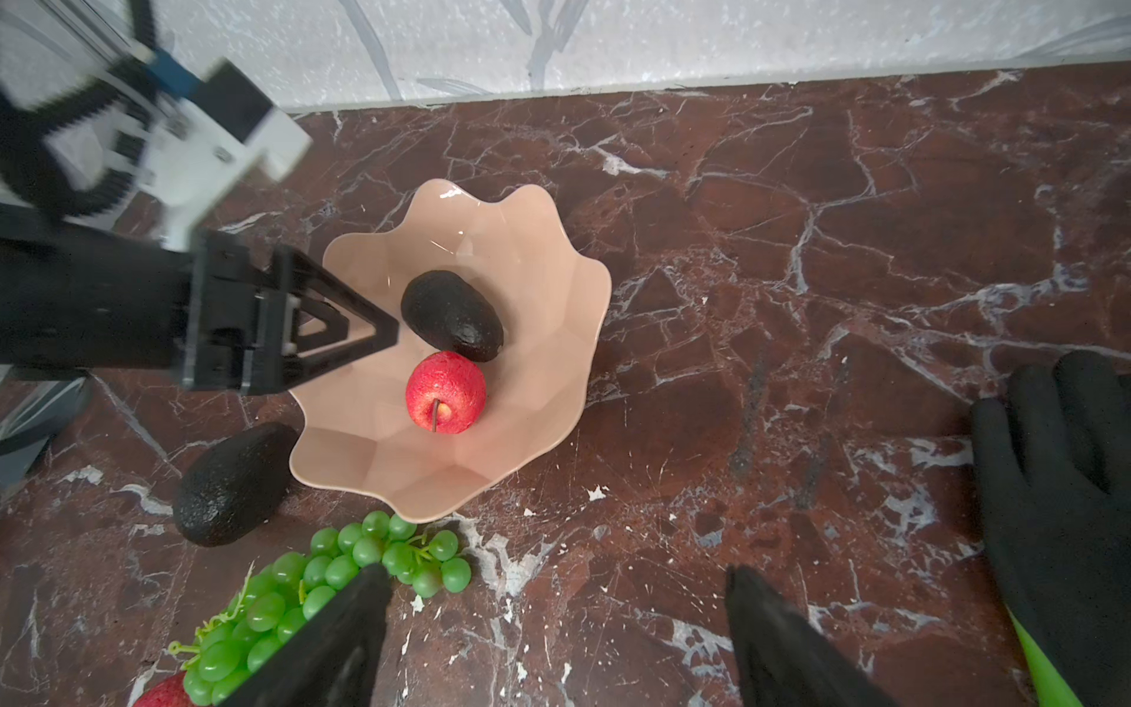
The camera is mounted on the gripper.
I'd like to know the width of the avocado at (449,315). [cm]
5.2

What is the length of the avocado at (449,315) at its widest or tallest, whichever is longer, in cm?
8.7

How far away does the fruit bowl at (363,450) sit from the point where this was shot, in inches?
11.4

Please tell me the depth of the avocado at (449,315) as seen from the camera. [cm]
29.9

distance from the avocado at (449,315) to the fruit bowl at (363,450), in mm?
111

